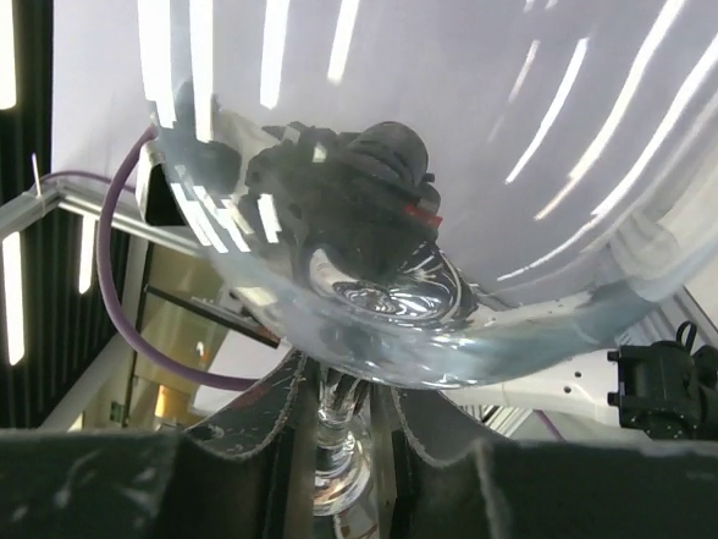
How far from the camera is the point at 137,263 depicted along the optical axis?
424.2 cm

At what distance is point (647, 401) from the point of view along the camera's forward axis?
0.45 m

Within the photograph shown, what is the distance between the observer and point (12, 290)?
8.968 feet

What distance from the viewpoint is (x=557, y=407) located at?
0.50 m

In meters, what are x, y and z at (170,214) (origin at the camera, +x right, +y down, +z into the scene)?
(-0.104, -0.030, 0.262)

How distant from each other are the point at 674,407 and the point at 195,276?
159.46 inches

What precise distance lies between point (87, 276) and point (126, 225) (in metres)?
3.25

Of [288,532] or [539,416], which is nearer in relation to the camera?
[288,532]

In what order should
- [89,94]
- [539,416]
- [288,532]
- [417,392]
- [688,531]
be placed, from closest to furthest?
[688,531] < [288,532] < [417,392] < [89,94] < [539,416]

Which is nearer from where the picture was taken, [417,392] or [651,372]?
[417,392]

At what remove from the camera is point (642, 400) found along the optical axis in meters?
0.45

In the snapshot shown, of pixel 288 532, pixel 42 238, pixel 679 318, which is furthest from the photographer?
pixel 42 238

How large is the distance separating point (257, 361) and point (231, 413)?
3798 mm

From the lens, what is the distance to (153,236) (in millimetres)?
789

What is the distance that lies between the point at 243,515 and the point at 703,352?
67.2cm

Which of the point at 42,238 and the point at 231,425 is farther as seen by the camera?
the point at 42,238

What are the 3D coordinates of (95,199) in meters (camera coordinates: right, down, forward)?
(-0.440, -0.116, 0.796)

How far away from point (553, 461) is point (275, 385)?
0.232 feet

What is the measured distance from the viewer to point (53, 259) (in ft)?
10.09

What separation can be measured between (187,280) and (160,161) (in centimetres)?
415.1

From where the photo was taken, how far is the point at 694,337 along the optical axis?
58.9 centimetres

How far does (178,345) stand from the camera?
4185 millimetres

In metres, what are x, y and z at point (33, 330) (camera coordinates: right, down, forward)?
(-2.131, 0.400, 3.101)
